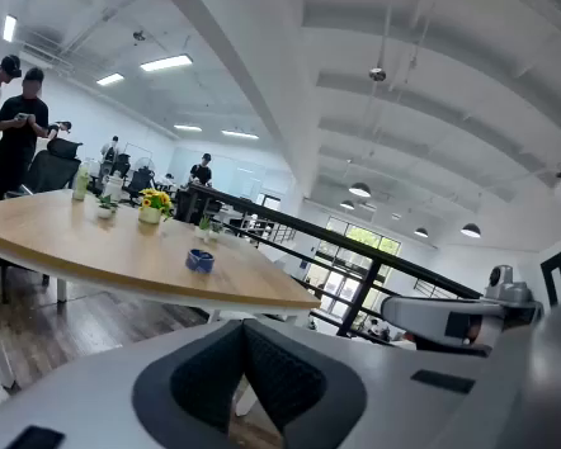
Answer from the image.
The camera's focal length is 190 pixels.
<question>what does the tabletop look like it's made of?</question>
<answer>Light wood or wood laminate</answer>
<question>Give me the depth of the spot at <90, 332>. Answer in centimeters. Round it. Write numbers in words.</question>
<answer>sixty-seven centimetres</answer>
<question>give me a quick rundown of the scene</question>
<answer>It's a bright, open office or workshop with white walls, a high ceiling and hanging lamps. A table with small plants and a blue round object sits near a dark railing, and several people are in the background. The gripper's dark fingers show at the bottom of the view.</answer>
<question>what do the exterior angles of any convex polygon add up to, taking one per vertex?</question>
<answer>They always add up to 360 degrees.</answer>
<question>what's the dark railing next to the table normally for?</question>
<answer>Keeping people from falling</answer>
